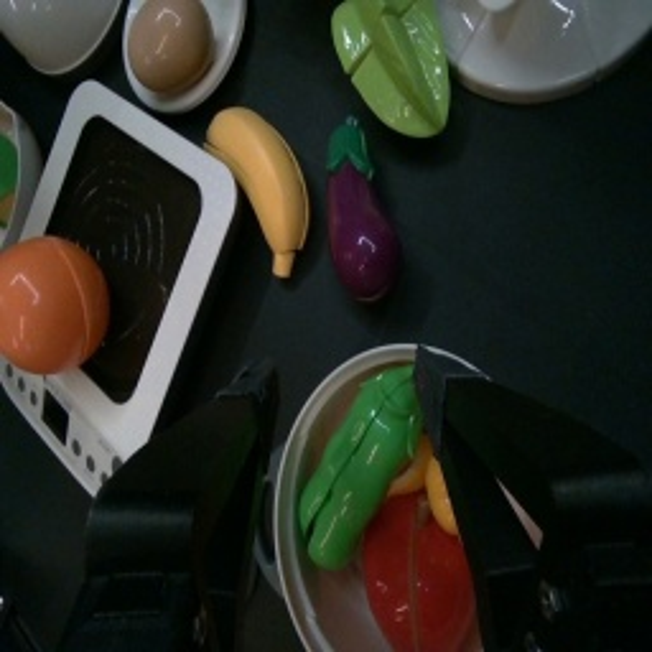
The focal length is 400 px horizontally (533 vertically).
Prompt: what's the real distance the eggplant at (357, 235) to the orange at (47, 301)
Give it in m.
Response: 0.168

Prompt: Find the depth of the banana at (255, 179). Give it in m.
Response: 0.239

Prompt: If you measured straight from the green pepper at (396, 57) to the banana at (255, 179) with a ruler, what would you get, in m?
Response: 0.093

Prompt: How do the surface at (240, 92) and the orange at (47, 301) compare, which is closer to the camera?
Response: orange at (47, 301)

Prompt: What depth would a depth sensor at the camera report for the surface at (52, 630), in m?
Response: 0.291

